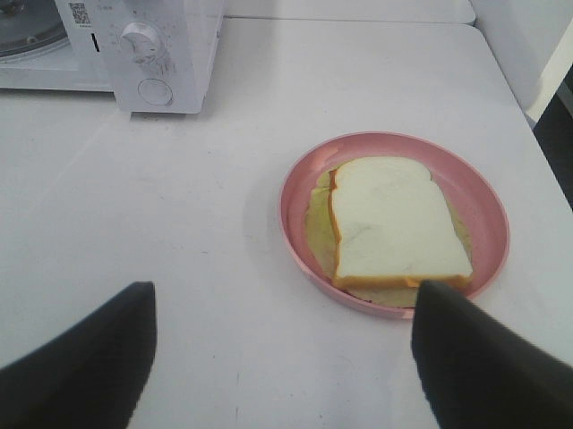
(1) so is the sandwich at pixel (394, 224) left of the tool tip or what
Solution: no
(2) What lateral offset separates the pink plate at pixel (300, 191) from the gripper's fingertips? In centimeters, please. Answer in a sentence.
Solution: Taken left-right from the claw, the pink plate at pixel (300, 191) is located 2.1 centimetres to the right.
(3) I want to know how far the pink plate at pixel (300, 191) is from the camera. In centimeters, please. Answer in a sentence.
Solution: Relative to the camera, the pink plate at pixel (300, 191) sits at a depth of 45.4 centimetres.
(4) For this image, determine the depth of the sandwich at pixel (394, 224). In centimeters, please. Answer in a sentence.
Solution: The camera sees the sandwich at pixel (394, 224) at a depth of 38.0 centimetres.
